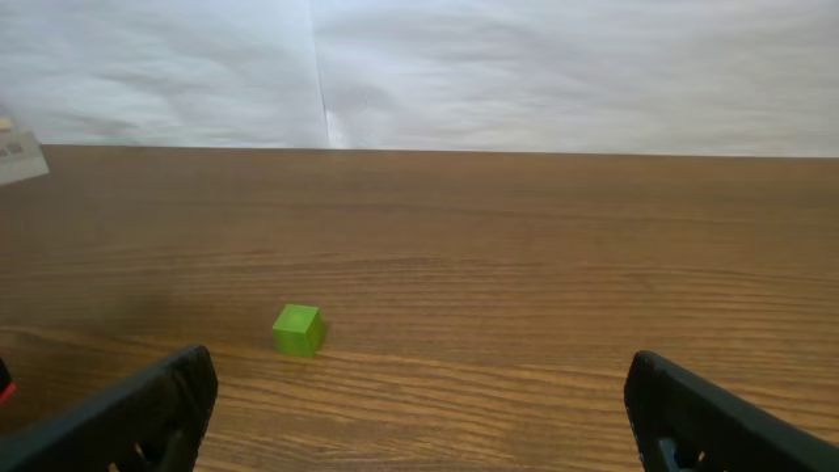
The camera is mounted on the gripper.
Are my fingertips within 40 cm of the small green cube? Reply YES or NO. YES.
